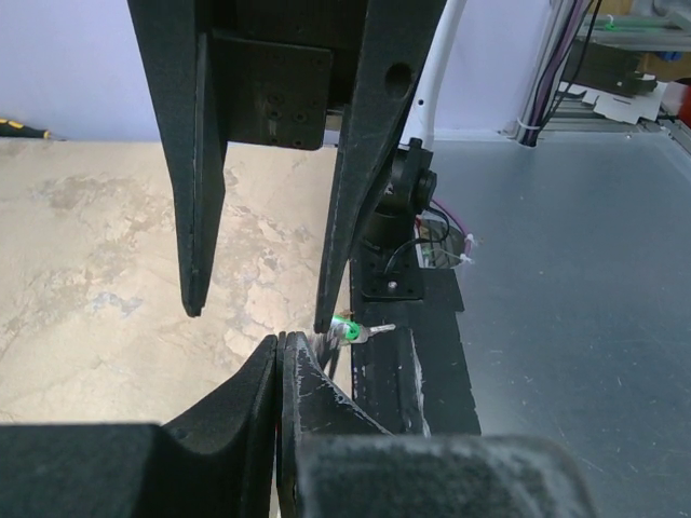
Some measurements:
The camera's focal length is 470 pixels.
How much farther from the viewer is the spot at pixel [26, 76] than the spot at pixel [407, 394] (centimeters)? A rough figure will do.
around 29 centimetres
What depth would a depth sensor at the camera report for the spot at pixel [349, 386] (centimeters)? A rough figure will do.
around 45 centimetres
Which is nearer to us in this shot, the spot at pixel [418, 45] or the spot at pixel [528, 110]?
the spot at pixel [418, 45]
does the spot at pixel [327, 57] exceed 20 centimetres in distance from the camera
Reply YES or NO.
NO
